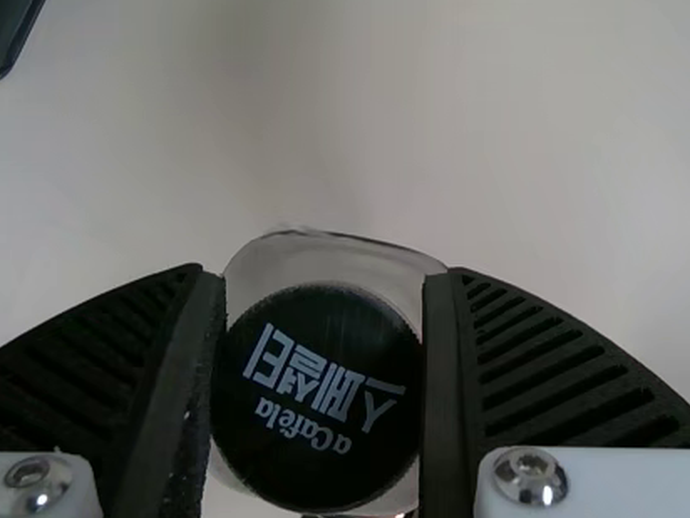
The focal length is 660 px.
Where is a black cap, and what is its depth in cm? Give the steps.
Location: (315, 391)
Edge pixels: (311, 512), (321, 284)
Size in pixels = √((321 - 311)² + (512 - 284)²) = 228 px
True size ≈ 3.9 cm
Distance from the camera = focal length · true size / size in pixels = 660 · 3.9 / 228 = 11.3 cm
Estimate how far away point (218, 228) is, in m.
0.336
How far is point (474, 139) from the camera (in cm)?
34.0
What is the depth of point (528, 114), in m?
0.342
